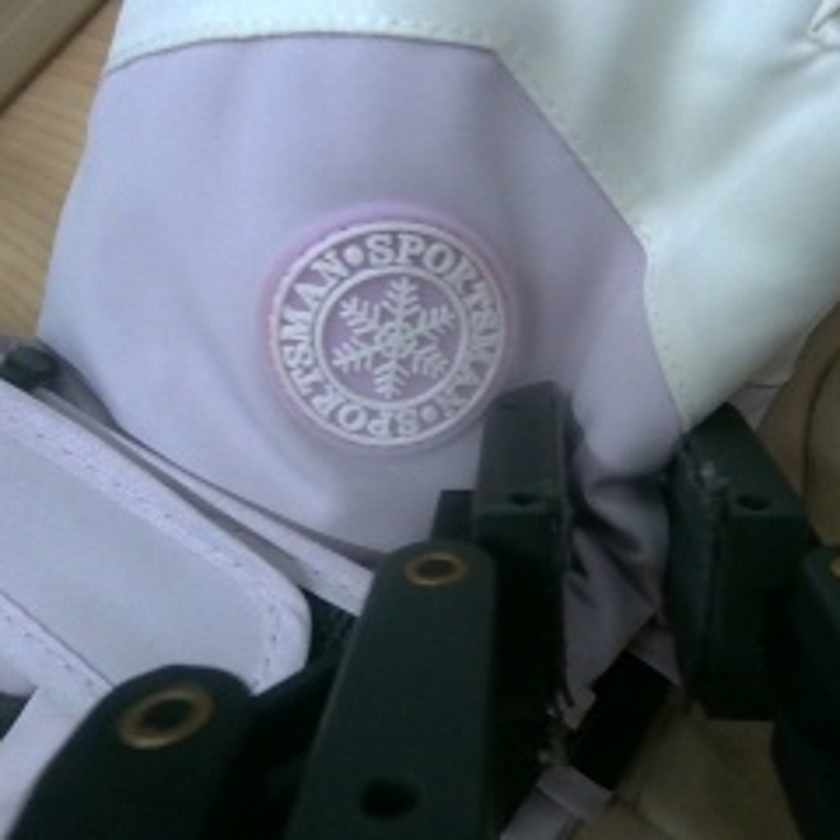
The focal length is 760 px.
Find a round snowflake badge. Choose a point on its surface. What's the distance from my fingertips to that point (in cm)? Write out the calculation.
Where the fingertips would meet: at (591, 463), depth ≈ 11.2 cm
Round snowflake badge: at (390, 334), depth ≈ 8.9 cm
Ahead = object depth − fingertip depth = 8.9 − 11.2 = -2.3 cm
Right of the fingertips ≈ -2.5 cm
Down from the fingertips ≈ -1.6 cm
Straight-line distance = √(ahead² + right² + down²) = √((-2.3)² + (-2.5)² + (-1.6)²) = 3.8 cm
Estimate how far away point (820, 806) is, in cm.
6.6
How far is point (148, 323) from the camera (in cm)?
9.2
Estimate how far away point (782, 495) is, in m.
0.077
